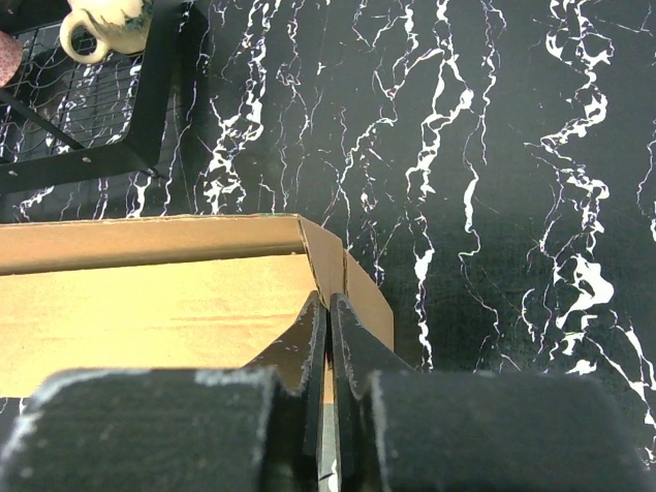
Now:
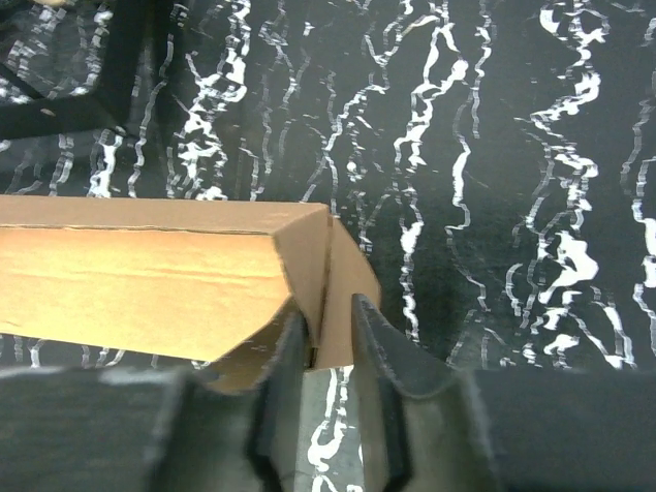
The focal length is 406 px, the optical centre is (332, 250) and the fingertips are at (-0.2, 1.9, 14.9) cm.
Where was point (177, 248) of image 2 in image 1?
[198, 294]
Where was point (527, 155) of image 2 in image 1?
[537, 179]
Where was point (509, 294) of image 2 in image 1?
[525, 319]
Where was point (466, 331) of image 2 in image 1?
[482, 357]
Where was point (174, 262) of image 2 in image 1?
[197, 308]
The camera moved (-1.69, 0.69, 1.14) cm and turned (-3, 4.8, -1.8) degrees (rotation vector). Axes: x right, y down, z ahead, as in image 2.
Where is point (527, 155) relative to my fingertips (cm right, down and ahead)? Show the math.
In image 1: (537, 179)
Lens distortion: small
Without the rotation = (537, 179) rotated by (3, -4.8, 1.8) degrees = (500, 166)
Parallax in x = 500 - 527 = -27 px
Pixels from centre = 500 - 332 = 168 px
Depth = (focal length · move right - pixels from centre · move ahead) / parallax = (406 · (-1.69) - 168 · 1.14) / (-27) = (-686.14 - 191.52) / (-27) = -877.66 / (-27) = 32.5 cm
Right of the camera = (x - centre x) · depth / focal length = (527 - 332) · 32.5 / 406 = 15.6 cm
Down from the camera = (y - centre y) · depth / focal length = (155 - 250) · 32.5 / 406 = -7.6 cm
From the fingertips = (right, down, depth) - fingertips = (15.6, -7.6, 32.5) - (-0.2, 1.9, 14.9) = (15.8, -9.5, 17.6) cm
Between the fingers? no
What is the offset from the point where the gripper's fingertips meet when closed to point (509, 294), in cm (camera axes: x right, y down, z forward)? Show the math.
In image 1: (525, 319)
Lens distortion: small
Without the rotation = (525, 319) rotated by (3, -4.8, 1.8) degrees = (482, 301)
Parallax in x = 482 - 509 = -27 px
Pixels from centre = 482 - 332 = 150 px
Depth = (focal length · move right - pixels from centre · move ahead) / parallax = (406 · (-1.69) - 150 · 1.14) / (-27) = (-686.14 - 171) / (-27) = -857.14 / (-27) = 31.7 cm
Right of the camera = (x - centre x) · depth / focal length = (509 - 332) · 31.7 / 406 = 13.8 cm
Down from the camera = (y - centre y) · depth / focal length = (294 - 250) · 31.7 / 406 = 3.4 cm
From the fingertips = (right, down, depth) - fingertips = (13.8, 3.4, 31.7) - (-0.2, 1.9, 14.9) = (14.0, 1.5, 16.8) cm
Between the fingers? no
